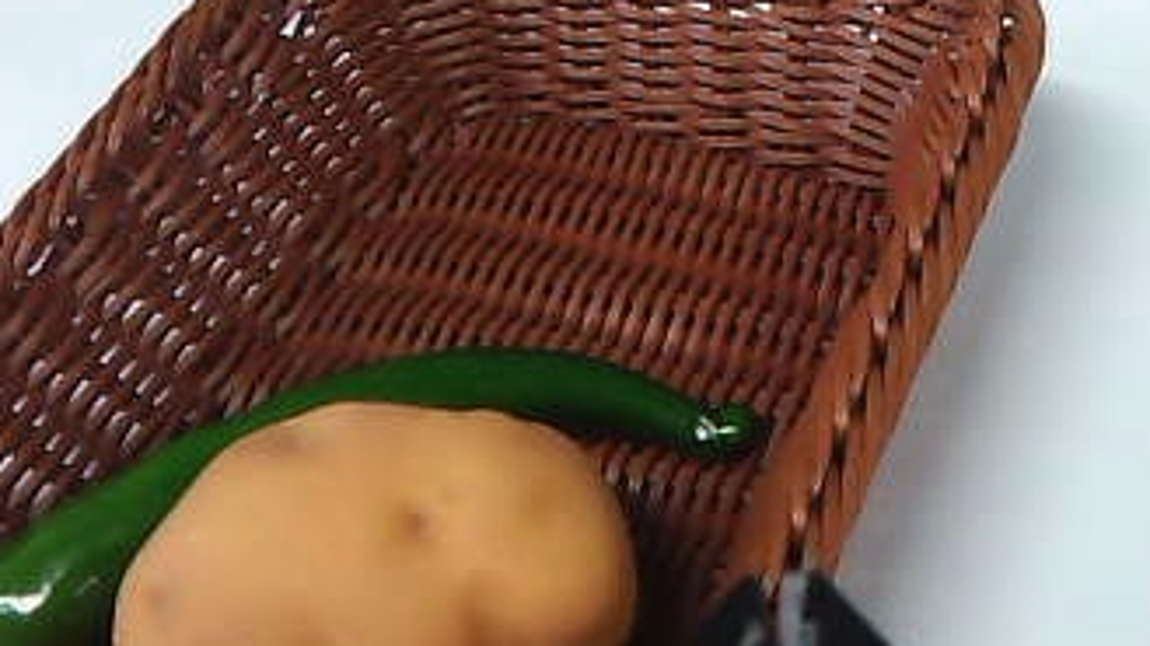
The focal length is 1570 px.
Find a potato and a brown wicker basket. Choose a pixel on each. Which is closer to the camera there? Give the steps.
Potato: at (379, 588), depth ≈ 25.9 cm
Brown wicker basket: at (690, 141), depth ≈ 39.5 cm
Comparison: 25.9 < 39.5
Closer: potato
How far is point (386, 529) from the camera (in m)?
0.263
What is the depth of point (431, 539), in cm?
26.4
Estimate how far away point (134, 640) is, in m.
0.264
